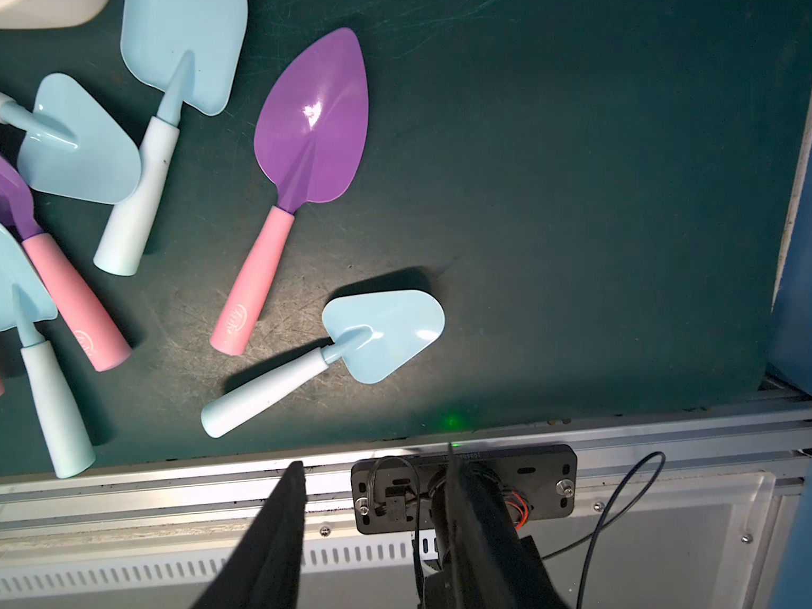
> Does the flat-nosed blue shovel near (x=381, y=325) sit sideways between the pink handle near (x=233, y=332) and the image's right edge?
Yes
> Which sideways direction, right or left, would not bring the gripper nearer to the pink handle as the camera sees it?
Right
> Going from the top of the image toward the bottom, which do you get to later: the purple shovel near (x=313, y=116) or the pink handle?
The pink handle
